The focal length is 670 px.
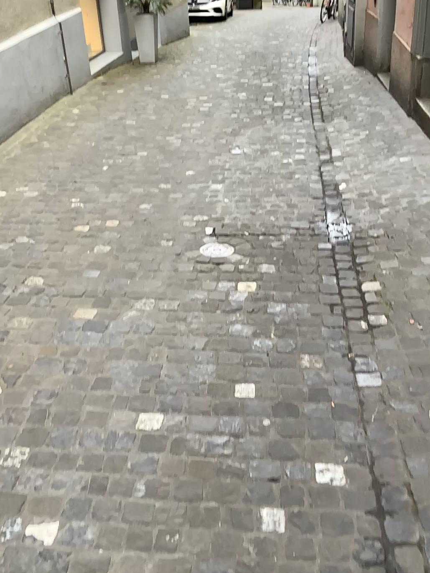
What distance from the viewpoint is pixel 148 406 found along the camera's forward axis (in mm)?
2403

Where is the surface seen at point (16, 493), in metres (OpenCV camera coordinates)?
(-0.60, 0.63, 2.03)

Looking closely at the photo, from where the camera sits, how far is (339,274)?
327cm

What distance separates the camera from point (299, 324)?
2.89 m

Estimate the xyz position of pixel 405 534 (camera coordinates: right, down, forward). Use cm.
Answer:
(53, 69, 187)

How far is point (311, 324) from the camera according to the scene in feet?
9.47

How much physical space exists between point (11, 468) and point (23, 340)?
2.58ft

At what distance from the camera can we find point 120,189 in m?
4.39

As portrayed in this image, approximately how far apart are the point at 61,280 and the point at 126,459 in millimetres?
1368

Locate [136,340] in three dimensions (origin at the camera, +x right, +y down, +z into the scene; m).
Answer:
(-0.33, 0.22, 2.80)

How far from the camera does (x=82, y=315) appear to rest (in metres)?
2.99

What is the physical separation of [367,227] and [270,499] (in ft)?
6.92

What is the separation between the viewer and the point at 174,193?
4303 mm

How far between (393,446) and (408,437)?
0.07 m

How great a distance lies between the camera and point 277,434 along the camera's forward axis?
2245 mm

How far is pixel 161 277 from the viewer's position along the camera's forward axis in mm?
3291

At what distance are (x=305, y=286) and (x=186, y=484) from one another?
1.39 meters

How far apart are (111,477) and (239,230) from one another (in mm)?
1964

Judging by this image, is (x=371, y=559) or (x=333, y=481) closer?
(x=371, y=559)
